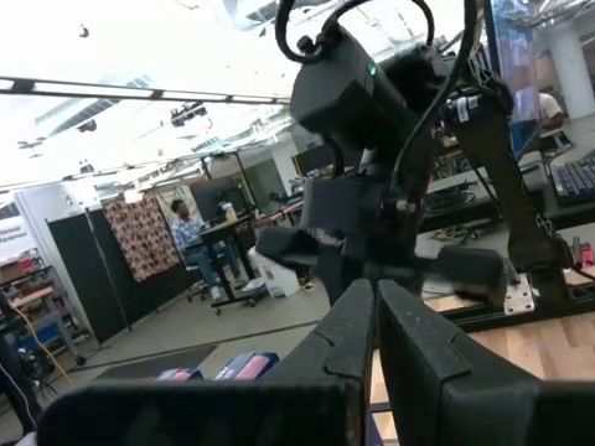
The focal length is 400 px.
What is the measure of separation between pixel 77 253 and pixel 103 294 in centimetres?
56.7

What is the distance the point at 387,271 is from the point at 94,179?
19.090ft

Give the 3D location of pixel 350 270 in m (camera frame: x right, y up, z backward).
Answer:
(0.039, -0.035, -0.291)

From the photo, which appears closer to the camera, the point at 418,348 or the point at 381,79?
the point at 418,348

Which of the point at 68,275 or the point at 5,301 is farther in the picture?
the point at 68,275

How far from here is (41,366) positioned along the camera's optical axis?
3.36 meters

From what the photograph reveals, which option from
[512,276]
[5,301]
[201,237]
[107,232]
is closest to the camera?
[512,276]

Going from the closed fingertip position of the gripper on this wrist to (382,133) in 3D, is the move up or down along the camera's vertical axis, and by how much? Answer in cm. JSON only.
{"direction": "up", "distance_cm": 8.4}

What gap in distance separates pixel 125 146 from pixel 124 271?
1.66 m

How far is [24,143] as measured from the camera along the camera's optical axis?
501.1cm

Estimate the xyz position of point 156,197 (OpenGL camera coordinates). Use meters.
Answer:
(-1.923, 0.351, -5.775)

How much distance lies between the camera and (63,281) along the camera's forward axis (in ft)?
16.01

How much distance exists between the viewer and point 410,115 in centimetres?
29.3

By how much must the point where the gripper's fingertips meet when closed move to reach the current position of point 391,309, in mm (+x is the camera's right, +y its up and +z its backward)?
(-1, 2, 23)

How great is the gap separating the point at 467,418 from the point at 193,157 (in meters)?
5.91

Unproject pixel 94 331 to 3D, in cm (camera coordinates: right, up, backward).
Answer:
(-234.1, -126.5, -490.0)

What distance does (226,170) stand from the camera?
18.781 feet

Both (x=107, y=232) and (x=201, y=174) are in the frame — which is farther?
(x=201, y=174)

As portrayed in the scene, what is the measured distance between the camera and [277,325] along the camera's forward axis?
3.66 metres

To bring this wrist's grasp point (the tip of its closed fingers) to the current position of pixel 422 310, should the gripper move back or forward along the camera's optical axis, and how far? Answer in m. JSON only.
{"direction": "back", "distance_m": 0.026}

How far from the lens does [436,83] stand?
306mm

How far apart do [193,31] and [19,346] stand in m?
3.19

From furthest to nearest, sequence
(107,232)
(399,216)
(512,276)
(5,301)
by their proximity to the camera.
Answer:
(107,232) > (5,301) > (512,276) > (399,216)

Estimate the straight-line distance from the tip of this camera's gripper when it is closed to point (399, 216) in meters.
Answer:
0.17

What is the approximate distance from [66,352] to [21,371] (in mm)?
1996

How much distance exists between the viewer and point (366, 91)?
0.26 meters

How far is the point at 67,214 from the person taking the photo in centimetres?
515.2
